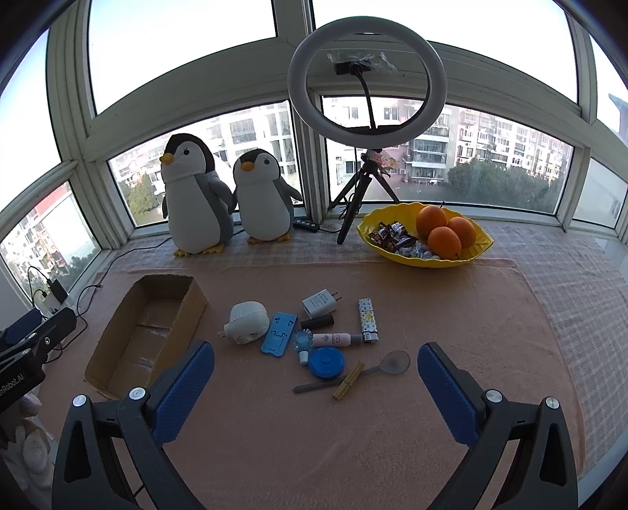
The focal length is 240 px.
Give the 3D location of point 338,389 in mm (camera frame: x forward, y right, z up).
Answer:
(286, 30, -151)

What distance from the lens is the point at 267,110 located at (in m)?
0.46

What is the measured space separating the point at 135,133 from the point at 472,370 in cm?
88.0

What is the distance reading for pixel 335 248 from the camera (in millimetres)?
525

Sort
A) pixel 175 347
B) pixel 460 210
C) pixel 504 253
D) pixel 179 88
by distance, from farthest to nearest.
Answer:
pixel 460 210 > pixel 504 253 > pixel 179 88 > pixel 175 347

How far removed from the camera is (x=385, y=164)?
17.34 inches

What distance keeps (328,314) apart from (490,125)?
0.63 meters

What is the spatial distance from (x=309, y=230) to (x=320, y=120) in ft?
0.91

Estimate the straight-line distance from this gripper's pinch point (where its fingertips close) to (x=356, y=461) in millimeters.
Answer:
216

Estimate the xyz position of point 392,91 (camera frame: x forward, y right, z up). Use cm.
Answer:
(37.9, 16.0, 37.4)

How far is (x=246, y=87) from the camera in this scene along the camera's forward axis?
1.226ft

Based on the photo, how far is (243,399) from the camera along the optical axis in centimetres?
29.4

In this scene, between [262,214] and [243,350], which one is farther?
[262,214]

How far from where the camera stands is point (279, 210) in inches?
20.28

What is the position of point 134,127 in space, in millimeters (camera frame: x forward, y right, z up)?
(406, -463, 372)

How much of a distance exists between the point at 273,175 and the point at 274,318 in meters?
0.29

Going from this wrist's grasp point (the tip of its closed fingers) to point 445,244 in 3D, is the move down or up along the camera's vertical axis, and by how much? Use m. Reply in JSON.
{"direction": "up", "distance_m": 0.091}

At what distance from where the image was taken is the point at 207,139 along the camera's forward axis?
1.638ft

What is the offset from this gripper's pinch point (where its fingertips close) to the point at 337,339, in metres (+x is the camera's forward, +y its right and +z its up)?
(0.209, 0.030, -0.059)

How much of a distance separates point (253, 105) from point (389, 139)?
312 millimetres

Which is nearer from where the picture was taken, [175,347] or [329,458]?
[329,458]

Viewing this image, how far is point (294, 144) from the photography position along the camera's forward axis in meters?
0.51

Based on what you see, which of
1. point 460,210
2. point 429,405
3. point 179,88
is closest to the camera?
point 429,405

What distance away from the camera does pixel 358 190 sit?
1.570 ft

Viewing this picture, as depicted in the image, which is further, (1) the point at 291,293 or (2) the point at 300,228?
(2) the point at 300,228

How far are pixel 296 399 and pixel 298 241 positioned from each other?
1.180 feet

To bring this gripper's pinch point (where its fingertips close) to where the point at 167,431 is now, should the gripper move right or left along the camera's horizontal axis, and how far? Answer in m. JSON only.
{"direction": "left", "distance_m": 0.053}
